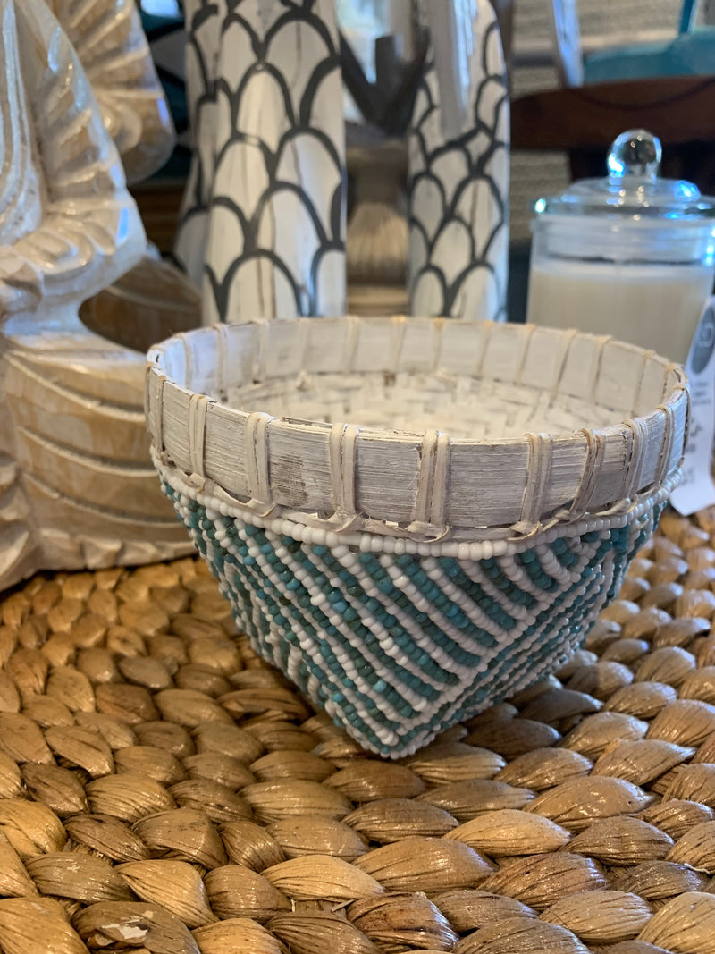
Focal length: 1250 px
the spot at <291, 799> compared to the woven rattan rim, nearer	woven rattan rim
line length the woven rattan rim @ <425, 459> to the spot at <447, 506> (millimetres)	14
the spot at <291, 799> → the spot at <547, 498> length (millimetres)	124
the spot at <447, 506> depth (millimetres)	321
the spot at <504, 578> z-depth (millimetres)	337
viewer distance to the spot at <547, 498> (millimetres)	325
